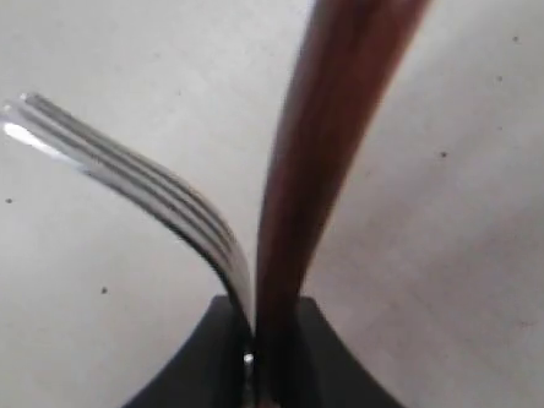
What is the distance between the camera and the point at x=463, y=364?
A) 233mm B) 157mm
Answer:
B) 157mm
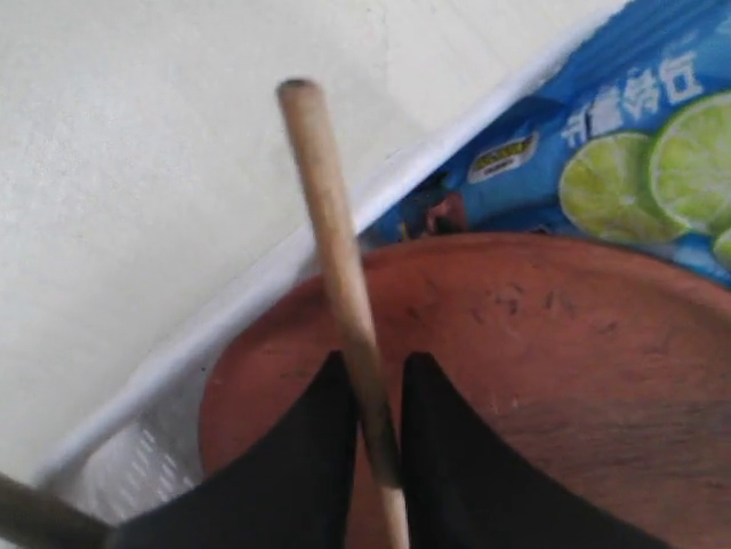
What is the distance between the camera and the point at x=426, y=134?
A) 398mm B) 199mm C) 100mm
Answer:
B) 199mm
